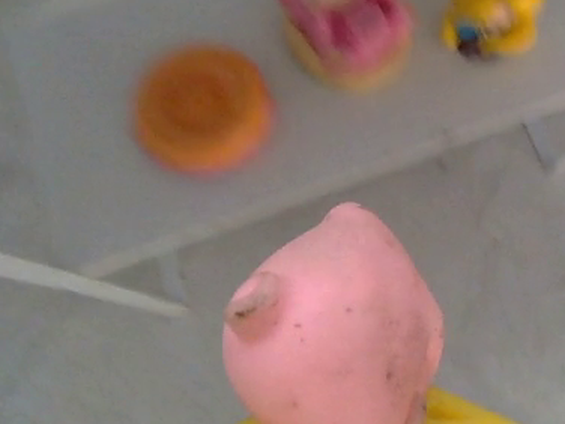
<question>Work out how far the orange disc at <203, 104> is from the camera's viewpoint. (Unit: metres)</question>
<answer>Approximately 0.250 m</answer>
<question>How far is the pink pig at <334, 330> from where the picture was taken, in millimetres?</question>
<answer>Approximately 65 mm</answer>
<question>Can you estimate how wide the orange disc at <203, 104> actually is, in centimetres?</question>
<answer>Approximately 5.7 cm</answer>
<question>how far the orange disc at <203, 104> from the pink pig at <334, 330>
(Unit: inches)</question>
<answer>Approximately 8.0 in</answer>
